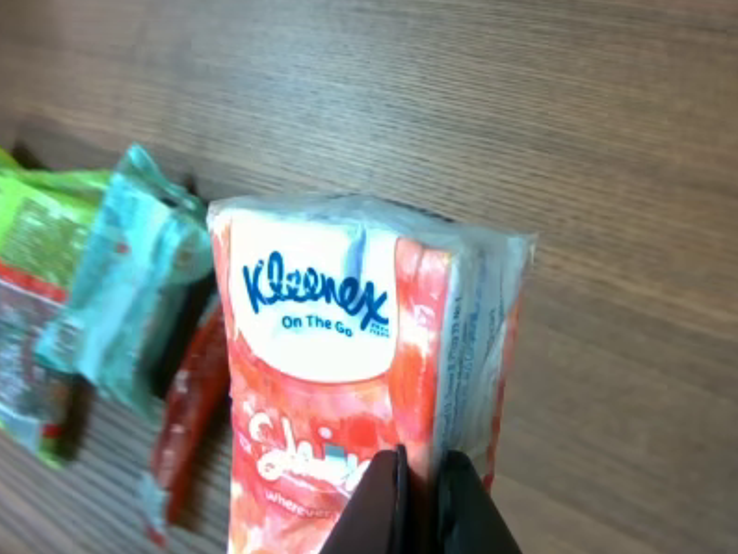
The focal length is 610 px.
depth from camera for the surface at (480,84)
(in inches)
10.4 in

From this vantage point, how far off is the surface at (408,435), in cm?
9.1 cm

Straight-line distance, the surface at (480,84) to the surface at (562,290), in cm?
9.9 cm

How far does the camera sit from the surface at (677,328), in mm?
222 mm

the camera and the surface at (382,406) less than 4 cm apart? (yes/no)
no

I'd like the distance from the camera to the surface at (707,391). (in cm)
21.6 cm

